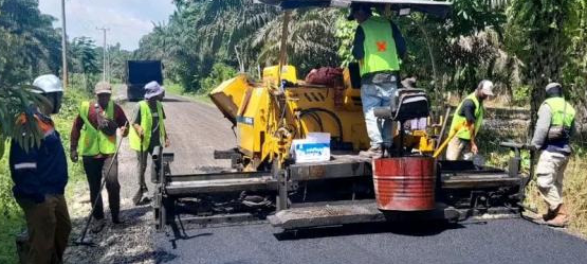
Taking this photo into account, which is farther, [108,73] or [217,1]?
[108,73]

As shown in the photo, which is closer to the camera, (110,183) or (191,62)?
(110,183)

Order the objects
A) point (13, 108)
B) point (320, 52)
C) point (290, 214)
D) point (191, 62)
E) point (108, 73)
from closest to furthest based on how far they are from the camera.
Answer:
point (13, 108)
point (290, 214)
point (320, 52)
point (191, 62)
point (108, 73)

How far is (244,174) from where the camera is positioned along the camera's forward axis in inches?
246

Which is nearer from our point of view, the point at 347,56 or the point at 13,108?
the point at 13,108

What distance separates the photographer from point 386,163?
5.63 m

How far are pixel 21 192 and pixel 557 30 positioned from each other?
8.24 metres

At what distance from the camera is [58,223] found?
498cm

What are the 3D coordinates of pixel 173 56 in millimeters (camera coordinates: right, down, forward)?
(-11609, -7326, 62345)

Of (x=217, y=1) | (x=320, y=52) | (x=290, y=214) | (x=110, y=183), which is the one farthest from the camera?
(x=217, y=1)

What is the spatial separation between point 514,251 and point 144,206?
444 cm

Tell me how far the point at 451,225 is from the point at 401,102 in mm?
1411

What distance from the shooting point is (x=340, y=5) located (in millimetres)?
6052

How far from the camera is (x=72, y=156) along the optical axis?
22.2 feet

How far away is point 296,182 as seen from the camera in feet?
19.6

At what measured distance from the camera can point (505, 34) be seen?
13.8 m

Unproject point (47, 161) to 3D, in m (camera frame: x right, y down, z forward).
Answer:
(-1.76, 0.21, 4.66)

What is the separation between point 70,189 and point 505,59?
1594 cm

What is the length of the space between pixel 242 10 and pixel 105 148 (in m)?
22.6

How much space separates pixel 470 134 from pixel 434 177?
2324 mm

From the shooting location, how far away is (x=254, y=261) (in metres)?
5.16

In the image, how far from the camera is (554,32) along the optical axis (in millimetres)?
9767

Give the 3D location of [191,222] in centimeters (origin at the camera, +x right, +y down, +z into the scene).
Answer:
(-94, 83, 593)
